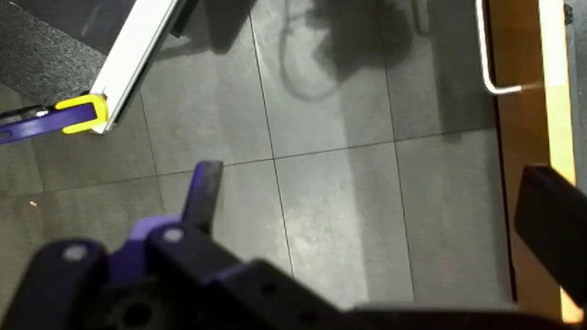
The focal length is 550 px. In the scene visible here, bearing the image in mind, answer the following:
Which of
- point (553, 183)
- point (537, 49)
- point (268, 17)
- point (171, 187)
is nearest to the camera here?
point (553, 183)

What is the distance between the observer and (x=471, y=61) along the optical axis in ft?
4.225

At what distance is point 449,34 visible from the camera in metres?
1.271

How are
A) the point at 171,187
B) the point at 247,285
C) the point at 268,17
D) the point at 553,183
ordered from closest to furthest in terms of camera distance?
1. the point at 247,285
2. the point at 553,183
3. the point at 268,17
4. the point at 171,187

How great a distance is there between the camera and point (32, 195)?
1413 millimetres

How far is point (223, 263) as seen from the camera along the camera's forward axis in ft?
0.345

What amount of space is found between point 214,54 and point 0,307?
3.031 feet

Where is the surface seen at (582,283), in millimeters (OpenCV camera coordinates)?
(68, 28, 135)

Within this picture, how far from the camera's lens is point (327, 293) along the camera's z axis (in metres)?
1.463

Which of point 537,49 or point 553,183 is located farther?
point 537,49

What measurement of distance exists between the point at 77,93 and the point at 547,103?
15.92 inches

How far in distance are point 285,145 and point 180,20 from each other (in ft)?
1.286

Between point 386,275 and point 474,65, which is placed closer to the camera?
point 474,65

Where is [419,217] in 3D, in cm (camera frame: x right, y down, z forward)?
(31.3, 12.8, 139.7)

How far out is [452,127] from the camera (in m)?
1.333

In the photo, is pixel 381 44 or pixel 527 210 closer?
pixel 527 210

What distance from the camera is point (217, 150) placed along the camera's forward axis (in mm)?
1361

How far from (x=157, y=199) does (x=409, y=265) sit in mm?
665

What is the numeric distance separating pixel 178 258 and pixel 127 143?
1319mm

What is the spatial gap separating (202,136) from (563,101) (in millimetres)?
999

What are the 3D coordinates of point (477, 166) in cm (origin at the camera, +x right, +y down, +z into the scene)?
(44.5, 0.1, 135.8)

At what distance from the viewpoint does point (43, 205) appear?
55.91 inches

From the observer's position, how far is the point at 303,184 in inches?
54.33
